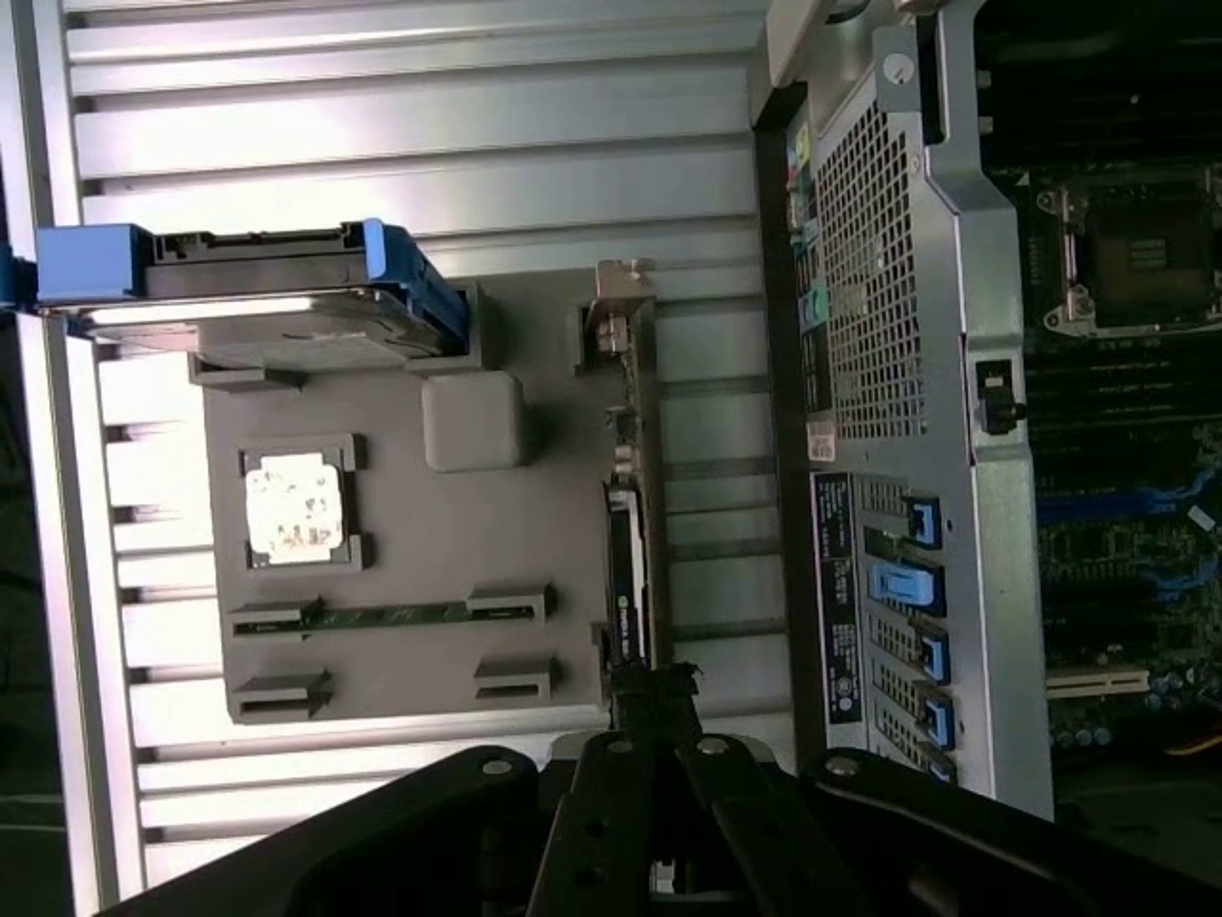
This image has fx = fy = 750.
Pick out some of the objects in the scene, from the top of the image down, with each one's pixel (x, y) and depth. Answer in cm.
metal computer case: [917, 249], 22.1 cm
computer motherboard: [1121, 262], 34.7 cm
hard drive: [363, 295], 21.5 cm

